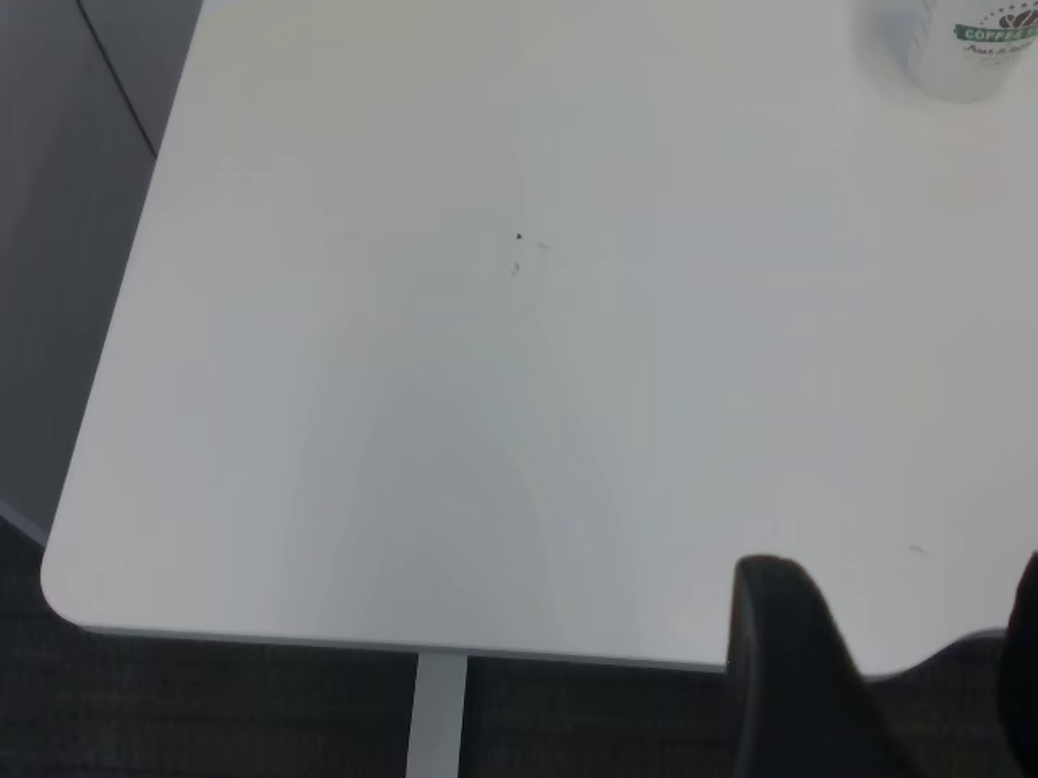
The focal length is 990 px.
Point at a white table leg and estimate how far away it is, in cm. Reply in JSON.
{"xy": [438, 709], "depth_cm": 116.4}
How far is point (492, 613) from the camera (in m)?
0.468
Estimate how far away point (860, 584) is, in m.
0.471
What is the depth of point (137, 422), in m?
0.515
